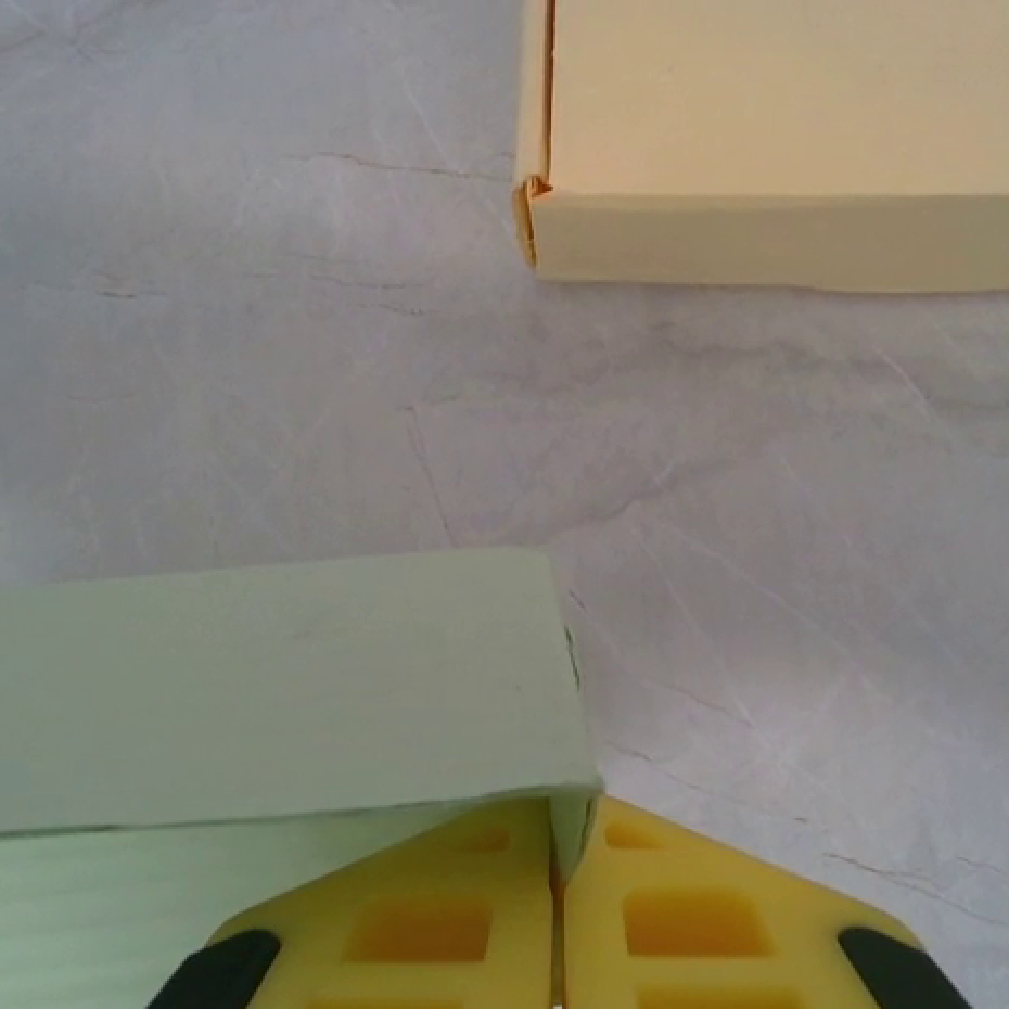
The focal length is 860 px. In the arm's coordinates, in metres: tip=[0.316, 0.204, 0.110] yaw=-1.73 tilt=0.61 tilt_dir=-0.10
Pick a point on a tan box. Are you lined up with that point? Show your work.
Tan box: pixel (858, 148)
Going straight down, the gripper lands at: (572, 741)
Gap right in the image ≈ 0.056 m
Gap up in the image ≈ 0.112 m
Image right, in the arm's axes = (cos(yaw), sin(yaw)) = (cos(-1.73), sin(-1.73)) = (-0.159, -0.987)
Image up, in the arm's axes = (-sin(yaw), cos(yaw)) = (0.987, -0.159)
Move = gap right · image right + gap up · image up = 0.056 · (-0.159, -0.987) + 0.112 · (0.987, -0.159) = (0.102, -0.073) m
Target = tip + move = (0.316, 0.204) + (0.102, -0.073) = (0.418, 0.131) m
Distance to move = √(0.102² + (-0.073)²) = 0.125 m
Lined up (within 0.02 m)? 0.125 ≥ 0.02, so no
